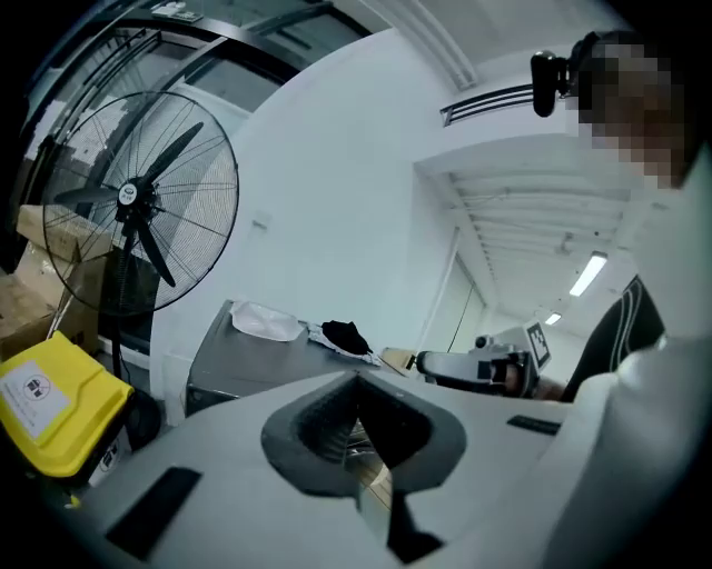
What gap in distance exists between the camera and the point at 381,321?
1433 millimetres

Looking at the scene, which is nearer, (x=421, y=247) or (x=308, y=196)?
(x=308, y=196)

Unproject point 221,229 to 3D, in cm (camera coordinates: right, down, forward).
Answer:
(-51.7, -21.9, 52.7)

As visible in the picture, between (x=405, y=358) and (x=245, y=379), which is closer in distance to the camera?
(x=245, y=379)

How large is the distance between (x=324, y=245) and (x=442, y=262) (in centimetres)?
154.5

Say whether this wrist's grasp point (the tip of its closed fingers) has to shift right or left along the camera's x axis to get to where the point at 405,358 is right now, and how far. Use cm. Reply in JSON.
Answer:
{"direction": "right", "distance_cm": 53.6}

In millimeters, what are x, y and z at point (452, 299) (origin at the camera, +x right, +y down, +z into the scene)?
(1590, 223, 2554)

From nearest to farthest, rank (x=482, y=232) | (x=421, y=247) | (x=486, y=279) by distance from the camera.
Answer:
1. (x=421, y=247)
2. (x=482, y=232)
3. (x=486, y=279)

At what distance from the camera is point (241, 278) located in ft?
2.571

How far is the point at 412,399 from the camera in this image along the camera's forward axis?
0.227 ft

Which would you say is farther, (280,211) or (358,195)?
(358,195)

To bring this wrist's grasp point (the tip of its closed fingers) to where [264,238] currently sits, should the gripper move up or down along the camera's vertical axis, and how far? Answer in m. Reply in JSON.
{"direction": "up", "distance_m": 0.311}

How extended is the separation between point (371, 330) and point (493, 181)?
1964 millimetres

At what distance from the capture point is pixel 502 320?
4.039 m

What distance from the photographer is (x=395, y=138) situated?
3.802 ft

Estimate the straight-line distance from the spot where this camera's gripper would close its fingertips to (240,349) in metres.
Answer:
0.338

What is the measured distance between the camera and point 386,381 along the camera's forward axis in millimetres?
94

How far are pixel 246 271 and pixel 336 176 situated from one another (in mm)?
806

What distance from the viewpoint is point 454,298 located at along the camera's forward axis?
260.8 cm

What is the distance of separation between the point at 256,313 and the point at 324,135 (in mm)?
1147

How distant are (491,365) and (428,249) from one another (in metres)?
1.741

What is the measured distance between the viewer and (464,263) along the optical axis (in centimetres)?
265.2

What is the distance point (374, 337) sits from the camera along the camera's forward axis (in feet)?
4.658

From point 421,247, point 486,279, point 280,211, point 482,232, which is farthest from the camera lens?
point 486,279

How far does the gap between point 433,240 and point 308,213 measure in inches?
54.51

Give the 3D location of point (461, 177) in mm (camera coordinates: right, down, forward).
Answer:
(1166, -1216, 1493)

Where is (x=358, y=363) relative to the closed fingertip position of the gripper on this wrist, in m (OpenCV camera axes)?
(0.000, 0.200, 0.404)
